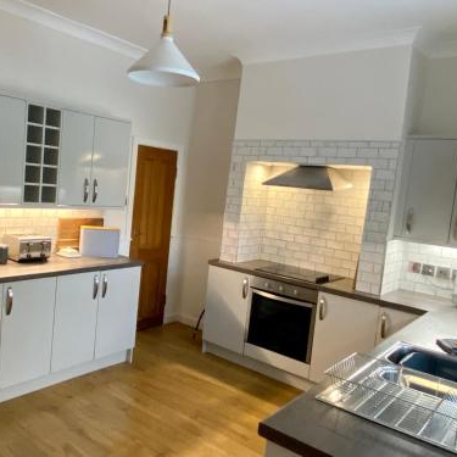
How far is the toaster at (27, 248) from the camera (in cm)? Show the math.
Endpoints: (3, 242), (52, 244)
Actual size ≈ 38.4 cm
Size in the image = sqrt((52 - 3)^2 + (244 - 242)^2) = 49 px
Focal length ≈ 460 px
Distance from the camera = focal length * actual size / size in the image = 460 * 38.4 / 49 = 360.5 cm
